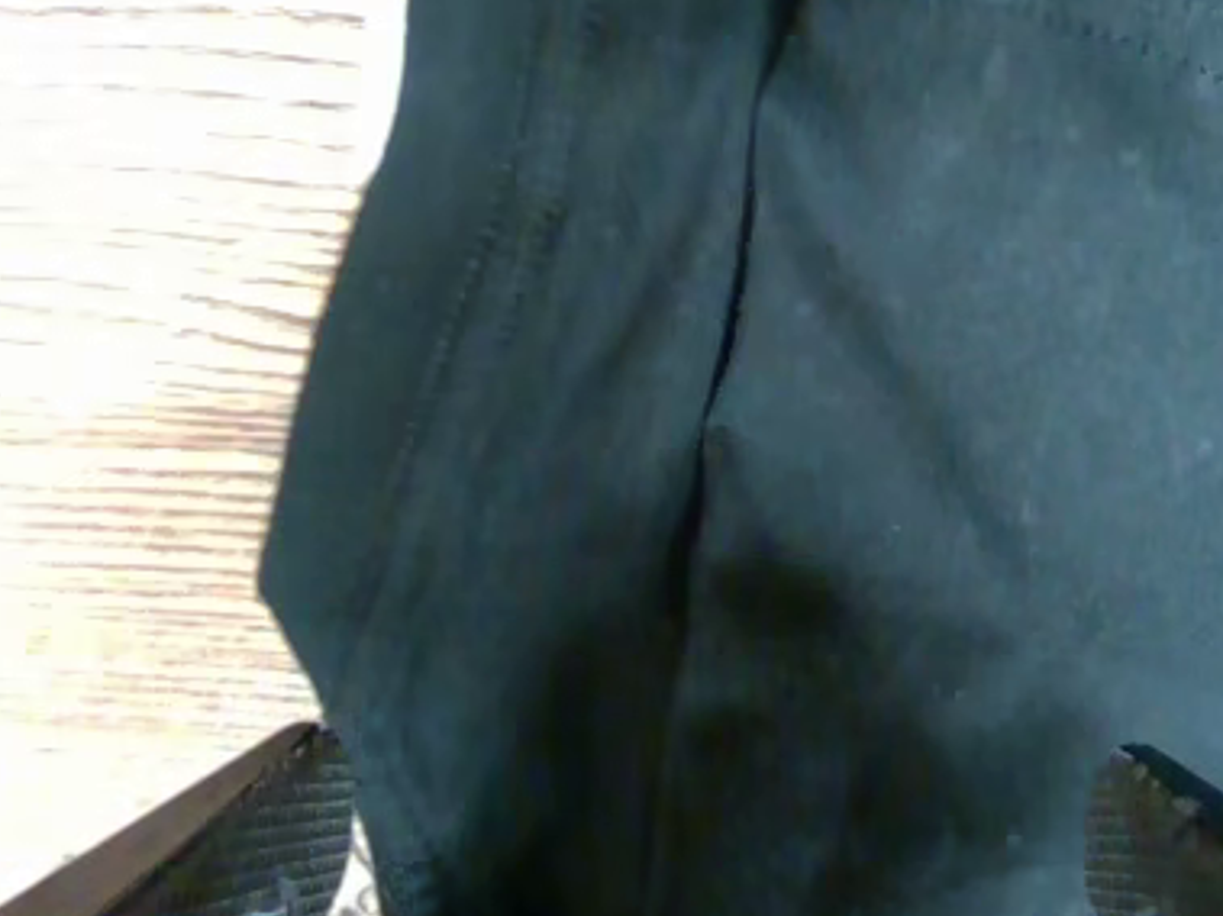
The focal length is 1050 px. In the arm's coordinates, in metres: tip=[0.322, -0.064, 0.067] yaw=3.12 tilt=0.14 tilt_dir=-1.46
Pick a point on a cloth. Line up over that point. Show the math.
Cloth: pixel (1034, 346)
Going straight down, the gripper lands at: (730, 474)
Gap right in the picture ≈ 0.047 m
Gap up in the picture ≈ 0.022 m
Picture right, in the arm's axes = (cos(yaw), sin(yaw)) = (cos(3.12), sin(3.12)) = (-1.000, 0.022)
Picture up, in the arm's axes = (-sin(yaw), cos(yaw)) = (-0.022, -1.000)
Move = gap right · picture right + gap up · picture up = 0.047 · (-1.000, 0.022) + 0.022 · (-0.022, -1.000) = (-0.047, -0.021) m
Target = tip + move = (0.322, -0.064) + (-0.047, -0.021) = (0.275, -0.085) m
Length of the move = √((-0.047)² + (-0.021)²) = 0.051 m
Lined up before moving (within 0.02 m)? 0.051 ≥ 0.02, so no
